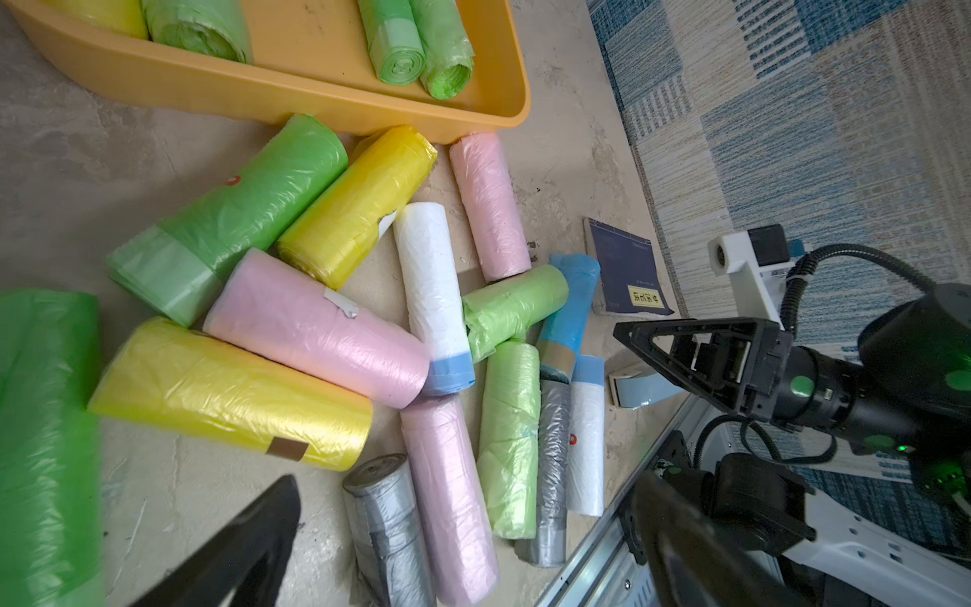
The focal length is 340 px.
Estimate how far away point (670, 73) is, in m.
0.604
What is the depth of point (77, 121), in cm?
18.8
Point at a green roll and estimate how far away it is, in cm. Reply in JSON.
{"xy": [173, 264], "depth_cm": 17.2}
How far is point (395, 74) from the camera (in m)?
0.303
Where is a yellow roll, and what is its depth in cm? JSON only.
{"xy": [183, 382], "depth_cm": 16.2}
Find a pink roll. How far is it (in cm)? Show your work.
Position in the image: (278, 314)
Edge pixels: (225, 286), (419, 391)
Span in pixels = √((419 - 225)² + (391 - 286)²) = 221 px
True span ≈ 12.6 cm
Depth = focal length × true span / span in pixels = 340 × 12.6 / 221 = 19.4 cm
